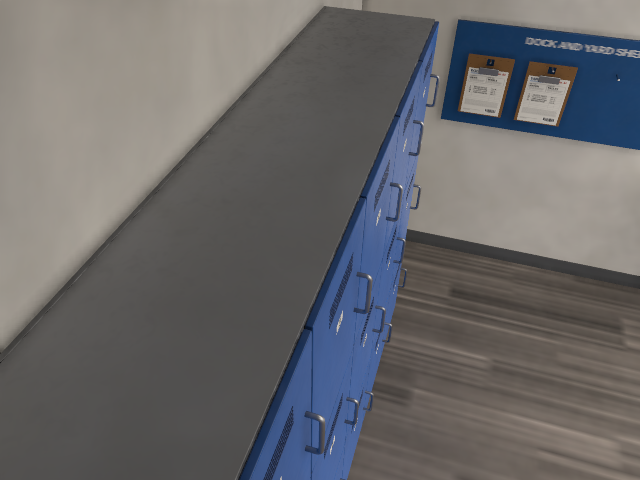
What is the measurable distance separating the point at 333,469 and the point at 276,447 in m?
0.986

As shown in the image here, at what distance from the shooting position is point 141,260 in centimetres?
105.0

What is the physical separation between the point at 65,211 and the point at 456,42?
7.746 feet

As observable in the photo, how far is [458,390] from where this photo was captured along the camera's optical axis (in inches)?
111.64

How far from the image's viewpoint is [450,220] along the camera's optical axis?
3.520 metres

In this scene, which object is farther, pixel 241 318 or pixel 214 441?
pixel 241 318

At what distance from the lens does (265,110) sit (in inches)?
59.64

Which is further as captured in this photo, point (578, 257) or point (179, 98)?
point (578, 257)

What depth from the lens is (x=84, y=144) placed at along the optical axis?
976 millimetres

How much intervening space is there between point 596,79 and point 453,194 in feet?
3.336

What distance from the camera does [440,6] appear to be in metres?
2.719

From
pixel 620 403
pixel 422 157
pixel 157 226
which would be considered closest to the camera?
pixel 157 226

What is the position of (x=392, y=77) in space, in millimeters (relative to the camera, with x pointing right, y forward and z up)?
(225, 1688, 505)

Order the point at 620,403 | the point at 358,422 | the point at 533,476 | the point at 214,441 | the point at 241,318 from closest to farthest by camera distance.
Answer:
the point at 214,441 → the point at 241,318 → the point at 358,422 → the point at 533,476 → the point at 620,403

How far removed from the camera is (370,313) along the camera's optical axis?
1.834 metres

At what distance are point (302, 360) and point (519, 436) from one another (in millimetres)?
2145

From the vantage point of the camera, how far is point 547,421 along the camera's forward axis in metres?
2.708

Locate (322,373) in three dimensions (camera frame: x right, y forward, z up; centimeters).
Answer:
(0.5, 113.2, -27.8)

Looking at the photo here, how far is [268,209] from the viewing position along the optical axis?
1.177 metres

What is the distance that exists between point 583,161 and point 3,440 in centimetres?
302.3

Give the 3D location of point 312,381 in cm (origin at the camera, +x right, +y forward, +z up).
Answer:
(-1.4, 104.3, -27.2)

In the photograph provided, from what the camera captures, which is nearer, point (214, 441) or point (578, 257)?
point (214, 441)

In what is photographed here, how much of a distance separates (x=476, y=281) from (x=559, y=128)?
1.054 meters
